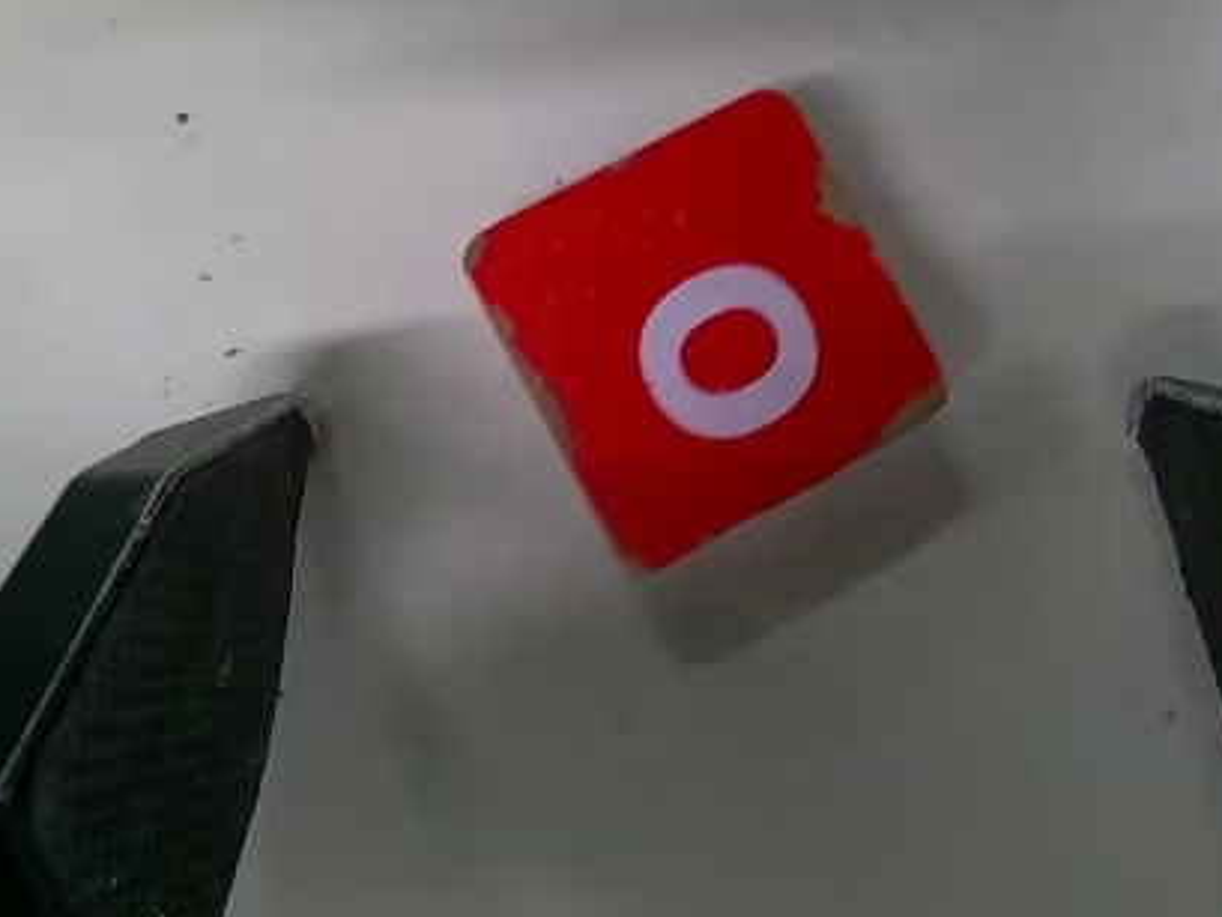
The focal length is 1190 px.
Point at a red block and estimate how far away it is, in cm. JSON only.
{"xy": [712, 336], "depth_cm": 9.9}
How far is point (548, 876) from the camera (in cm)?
10.2
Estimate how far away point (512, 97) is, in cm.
11.2
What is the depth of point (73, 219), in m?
0.110
